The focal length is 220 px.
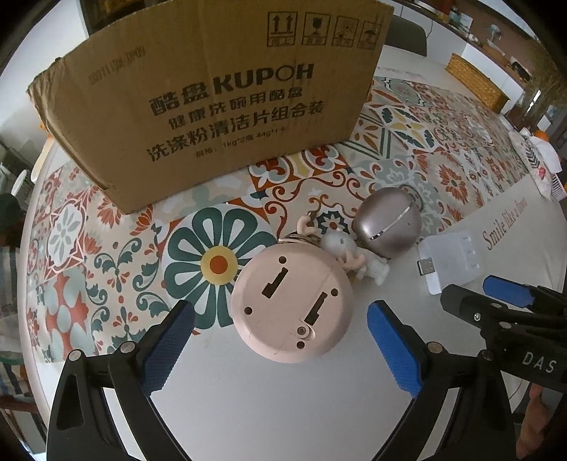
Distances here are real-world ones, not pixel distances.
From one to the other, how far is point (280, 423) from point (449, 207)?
25.3 centimetres

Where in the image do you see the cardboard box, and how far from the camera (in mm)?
(213,96), 103 mm

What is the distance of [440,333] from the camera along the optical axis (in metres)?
0.135

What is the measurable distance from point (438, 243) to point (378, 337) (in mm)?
111

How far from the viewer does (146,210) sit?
0.546ft

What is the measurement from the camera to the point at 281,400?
118 mm

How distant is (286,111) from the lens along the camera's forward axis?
13.8 cm

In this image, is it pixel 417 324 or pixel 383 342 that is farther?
pixel 417 324

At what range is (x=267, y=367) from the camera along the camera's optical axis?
0.127 m

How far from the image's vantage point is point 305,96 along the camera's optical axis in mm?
130

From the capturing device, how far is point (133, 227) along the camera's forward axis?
0.160 meters

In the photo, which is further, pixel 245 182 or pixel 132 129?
pixel 245 182

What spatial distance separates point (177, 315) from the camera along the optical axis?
91mm

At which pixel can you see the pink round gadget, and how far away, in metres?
(292, 305), 0.110 metres

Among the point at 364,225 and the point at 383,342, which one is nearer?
the point at 383,342

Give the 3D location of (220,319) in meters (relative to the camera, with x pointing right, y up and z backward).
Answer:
(-0.041, -0.053, -0.137)

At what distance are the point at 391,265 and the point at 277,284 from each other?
0.325ft

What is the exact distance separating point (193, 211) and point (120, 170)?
0.070 m

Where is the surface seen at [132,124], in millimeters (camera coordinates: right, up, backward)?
(-87, 68, -91)
